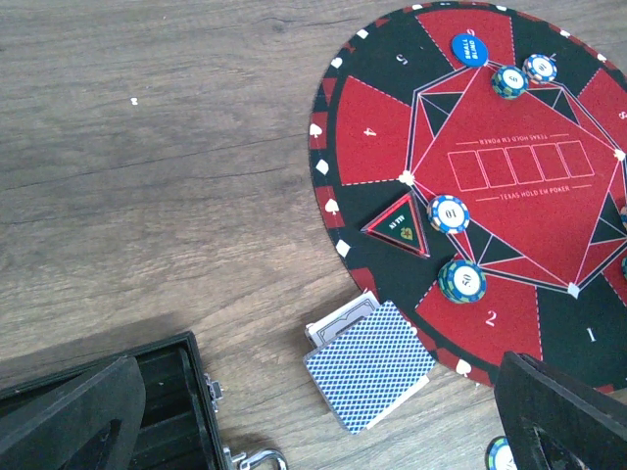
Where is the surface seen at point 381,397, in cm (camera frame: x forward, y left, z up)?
(28.6, -4.8, -11.9)

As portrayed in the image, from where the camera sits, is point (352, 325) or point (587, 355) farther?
point (587, 355)

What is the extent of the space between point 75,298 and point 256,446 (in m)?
0.182

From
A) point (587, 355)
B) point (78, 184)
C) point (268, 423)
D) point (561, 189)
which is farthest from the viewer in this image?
point (561, 189)

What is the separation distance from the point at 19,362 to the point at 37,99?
0.756 feet

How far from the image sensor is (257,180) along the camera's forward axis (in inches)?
14.26

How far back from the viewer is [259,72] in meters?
0.402

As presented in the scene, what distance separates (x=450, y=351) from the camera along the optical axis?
0.344 meters

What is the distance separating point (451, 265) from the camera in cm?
35.7

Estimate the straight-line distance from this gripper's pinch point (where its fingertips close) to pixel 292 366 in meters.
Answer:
0.233

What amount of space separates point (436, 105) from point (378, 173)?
4.73 inches

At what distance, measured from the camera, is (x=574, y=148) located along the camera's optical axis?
1.488 feet

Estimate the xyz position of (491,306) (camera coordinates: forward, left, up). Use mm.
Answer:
(366, -167, -66)

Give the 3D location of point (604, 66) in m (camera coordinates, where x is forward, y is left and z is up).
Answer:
(0.513, -0.388, 0.233)

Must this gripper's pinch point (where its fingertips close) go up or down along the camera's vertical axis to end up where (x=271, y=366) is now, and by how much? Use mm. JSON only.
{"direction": "down", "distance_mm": 70}

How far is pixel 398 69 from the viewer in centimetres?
43.8

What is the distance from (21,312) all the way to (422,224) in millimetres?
348

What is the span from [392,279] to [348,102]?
19.4 cm

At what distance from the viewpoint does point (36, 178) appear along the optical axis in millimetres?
323

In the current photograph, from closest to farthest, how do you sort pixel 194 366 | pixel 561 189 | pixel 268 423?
pixel 194 366
pixel 268 423
pixel 561 189

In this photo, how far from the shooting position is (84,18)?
38.2 cm

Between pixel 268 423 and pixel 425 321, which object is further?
pixel 425 321

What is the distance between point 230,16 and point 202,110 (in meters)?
0.128

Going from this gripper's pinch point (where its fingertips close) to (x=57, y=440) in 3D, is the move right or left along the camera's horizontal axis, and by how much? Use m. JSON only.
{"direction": "left", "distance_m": 0.045}

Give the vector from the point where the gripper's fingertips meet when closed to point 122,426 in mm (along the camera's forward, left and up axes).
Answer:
(-10, 44, -8)

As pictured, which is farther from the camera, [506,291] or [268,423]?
[506,291]

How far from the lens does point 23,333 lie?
0.936ft
